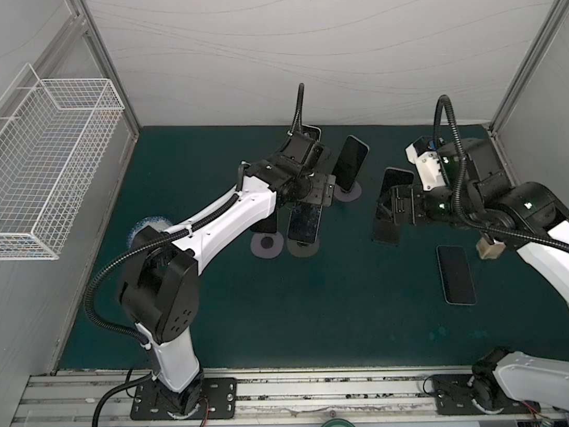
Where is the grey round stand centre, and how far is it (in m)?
(300, 249), 0.970 m
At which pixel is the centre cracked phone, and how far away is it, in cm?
(306, 227), 91.6 cm
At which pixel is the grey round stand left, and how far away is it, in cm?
(266, 244), 98.1 cm
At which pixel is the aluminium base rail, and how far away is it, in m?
(387, 399), 0.764 m
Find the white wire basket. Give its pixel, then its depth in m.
(12, 191), 0.689 m
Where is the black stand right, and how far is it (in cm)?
(387, 231), 101.6 cm
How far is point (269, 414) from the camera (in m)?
0.74
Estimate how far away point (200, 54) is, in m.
1.07
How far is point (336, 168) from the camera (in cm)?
102.8
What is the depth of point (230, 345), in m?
0.82
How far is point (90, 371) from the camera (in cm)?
78.9
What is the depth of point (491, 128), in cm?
127.7
